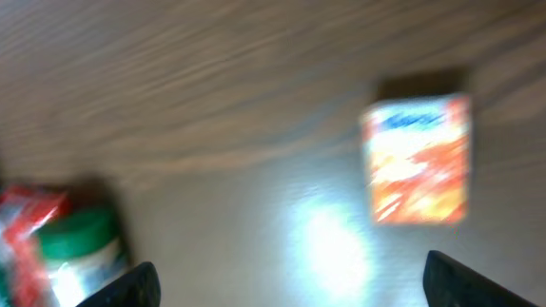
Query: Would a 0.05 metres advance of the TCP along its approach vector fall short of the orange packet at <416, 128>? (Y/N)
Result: Y
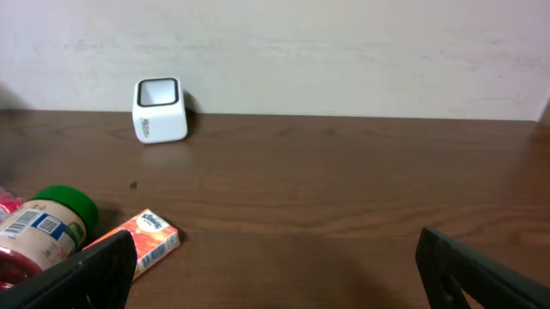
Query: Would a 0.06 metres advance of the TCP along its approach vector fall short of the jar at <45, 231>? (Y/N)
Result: Y
